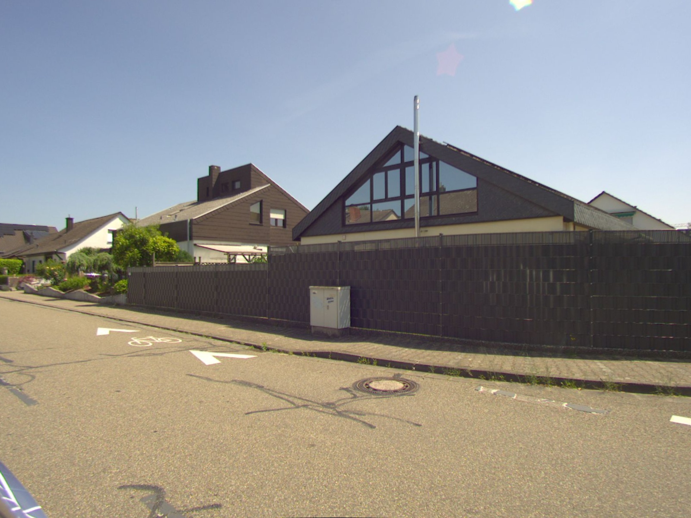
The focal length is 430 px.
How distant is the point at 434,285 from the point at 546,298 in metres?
1.88

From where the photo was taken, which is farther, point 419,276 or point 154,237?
point 154,237

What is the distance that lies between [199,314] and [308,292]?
14.2 feet

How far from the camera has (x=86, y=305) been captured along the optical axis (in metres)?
16.7

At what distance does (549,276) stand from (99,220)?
45055mm

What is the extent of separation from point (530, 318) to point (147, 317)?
10.3 meters

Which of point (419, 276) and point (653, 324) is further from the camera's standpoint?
point (419, 276)

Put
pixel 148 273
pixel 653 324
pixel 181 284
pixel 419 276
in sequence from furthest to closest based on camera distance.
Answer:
pixel 148 273 → pixel 181 284 → pixel 419 276 → pixel 653 324

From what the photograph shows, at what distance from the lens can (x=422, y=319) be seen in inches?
319

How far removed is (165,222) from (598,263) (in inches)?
929

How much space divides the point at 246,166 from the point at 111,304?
538 inches

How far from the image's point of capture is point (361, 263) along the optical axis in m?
9.07

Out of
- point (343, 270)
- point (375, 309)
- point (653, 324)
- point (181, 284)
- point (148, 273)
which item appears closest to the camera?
point (653, 324)

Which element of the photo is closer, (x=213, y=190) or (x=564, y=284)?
(x=564, y=284)

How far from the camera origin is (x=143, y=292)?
16.2 metres

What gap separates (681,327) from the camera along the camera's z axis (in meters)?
6.52

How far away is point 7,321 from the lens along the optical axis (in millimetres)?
11773

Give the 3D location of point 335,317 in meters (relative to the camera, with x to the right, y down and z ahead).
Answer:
(-0.20, 1.18, 8.91)

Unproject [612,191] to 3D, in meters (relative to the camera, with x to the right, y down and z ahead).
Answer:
(20.27, -5.01, 33.00)

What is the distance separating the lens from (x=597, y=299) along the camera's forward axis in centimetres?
673

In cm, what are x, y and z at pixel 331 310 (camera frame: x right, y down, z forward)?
(-30, 105, 900)

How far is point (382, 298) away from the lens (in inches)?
344

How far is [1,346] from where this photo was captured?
7.65 m
